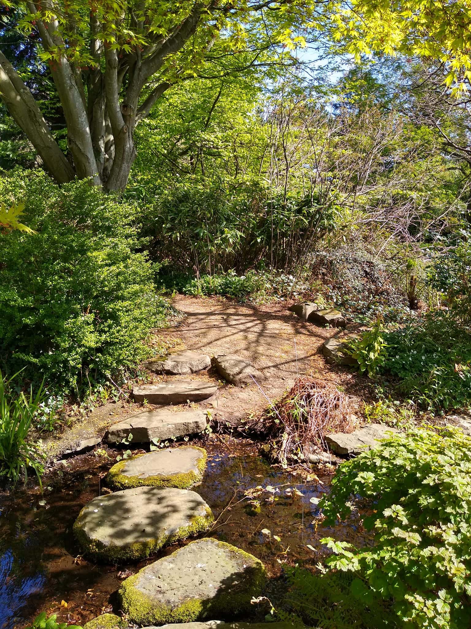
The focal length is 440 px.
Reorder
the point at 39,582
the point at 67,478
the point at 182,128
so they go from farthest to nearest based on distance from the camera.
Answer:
1. the point at 182,128
2. the point at 67,478
3. the point at 39,582

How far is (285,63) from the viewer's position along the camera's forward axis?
987 cm

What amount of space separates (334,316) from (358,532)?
460 centimetres

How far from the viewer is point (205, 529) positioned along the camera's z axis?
316cm

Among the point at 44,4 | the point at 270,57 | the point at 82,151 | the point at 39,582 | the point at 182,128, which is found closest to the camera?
the point at 39,582

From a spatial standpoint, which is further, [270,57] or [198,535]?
[270,57]

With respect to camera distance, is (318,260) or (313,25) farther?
(318,260)

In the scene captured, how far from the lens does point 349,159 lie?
9844 mm

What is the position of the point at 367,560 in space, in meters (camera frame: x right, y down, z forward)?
(0.48, 0.90, 1.63)

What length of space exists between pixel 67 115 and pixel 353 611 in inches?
261

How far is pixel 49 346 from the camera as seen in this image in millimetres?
4465

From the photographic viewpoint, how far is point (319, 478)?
388 cm

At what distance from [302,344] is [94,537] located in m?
4.22

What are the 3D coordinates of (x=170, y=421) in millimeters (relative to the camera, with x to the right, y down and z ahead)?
(-641, 1043, 4344)

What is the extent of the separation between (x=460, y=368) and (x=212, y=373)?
10.0 feet

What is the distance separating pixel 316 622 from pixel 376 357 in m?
3.69

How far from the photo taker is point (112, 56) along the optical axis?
20.2 feet

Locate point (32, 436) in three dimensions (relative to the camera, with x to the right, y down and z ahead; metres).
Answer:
(-1.84, 1.11, 4.03)

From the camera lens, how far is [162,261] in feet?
28.9

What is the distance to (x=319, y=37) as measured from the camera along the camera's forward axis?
8938mm

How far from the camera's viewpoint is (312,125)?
9602 millimetres

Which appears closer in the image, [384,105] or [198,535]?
[198,535]

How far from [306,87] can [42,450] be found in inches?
352
